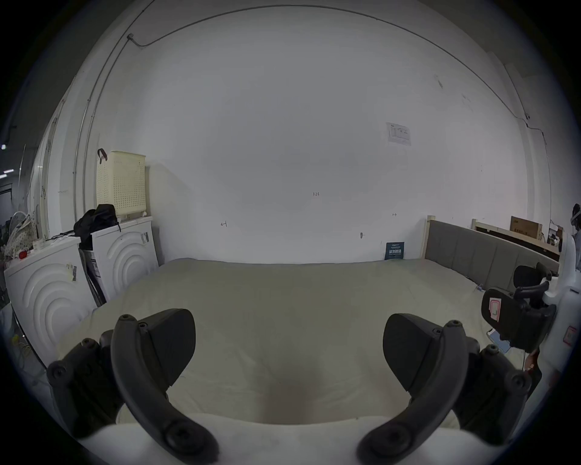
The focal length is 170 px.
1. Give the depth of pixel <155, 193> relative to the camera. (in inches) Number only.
42.5
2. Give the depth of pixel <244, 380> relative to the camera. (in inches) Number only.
12.4
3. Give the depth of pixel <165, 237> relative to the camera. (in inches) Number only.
45.5
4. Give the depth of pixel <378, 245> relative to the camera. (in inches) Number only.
45.9
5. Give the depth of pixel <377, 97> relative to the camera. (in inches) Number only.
36.6
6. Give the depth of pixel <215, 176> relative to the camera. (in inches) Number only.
41.9
